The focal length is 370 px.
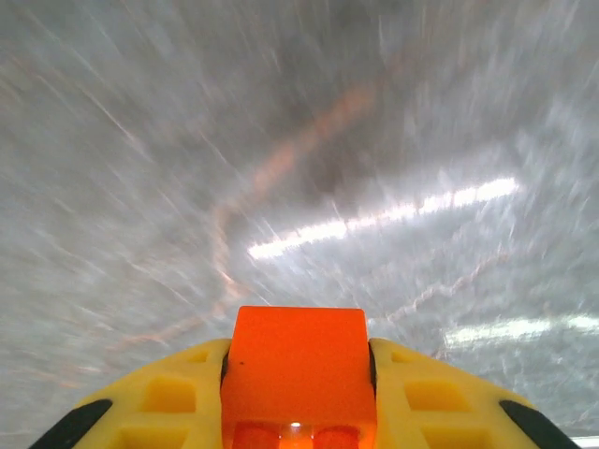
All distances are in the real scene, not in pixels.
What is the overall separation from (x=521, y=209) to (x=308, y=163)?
0.257 ft

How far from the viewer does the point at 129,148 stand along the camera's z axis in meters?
0.141

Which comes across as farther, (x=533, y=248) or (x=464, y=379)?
(x=533, y=248)

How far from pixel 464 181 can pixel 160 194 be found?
11.7 centimetres

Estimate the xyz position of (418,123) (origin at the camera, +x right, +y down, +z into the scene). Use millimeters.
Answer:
(39, -33, 122)

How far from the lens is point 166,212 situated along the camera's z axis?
0.153 metres

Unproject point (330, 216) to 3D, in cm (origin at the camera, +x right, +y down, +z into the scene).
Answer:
(1.1, -0.2, 14.3)

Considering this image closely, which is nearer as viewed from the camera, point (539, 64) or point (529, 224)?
point (539, 64)

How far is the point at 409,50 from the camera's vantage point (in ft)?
0.368

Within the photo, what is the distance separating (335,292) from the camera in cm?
15.9

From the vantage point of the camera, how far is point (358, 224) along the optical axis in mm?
142

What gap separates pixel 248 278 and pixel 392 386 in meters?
0.104

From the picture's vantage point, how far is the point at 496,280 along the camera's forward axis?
0.145m

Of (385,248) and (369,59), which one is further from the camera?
(385,248)

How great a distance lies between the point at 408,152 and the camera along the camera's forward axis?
0.127m

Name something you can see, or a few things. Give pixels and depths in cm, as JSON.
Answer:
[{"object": "orange brick", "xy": [295, 369], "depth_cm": 7.6}]

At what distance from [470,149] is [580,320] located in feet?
0.296

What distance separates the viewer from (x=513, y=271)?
0.143 meters
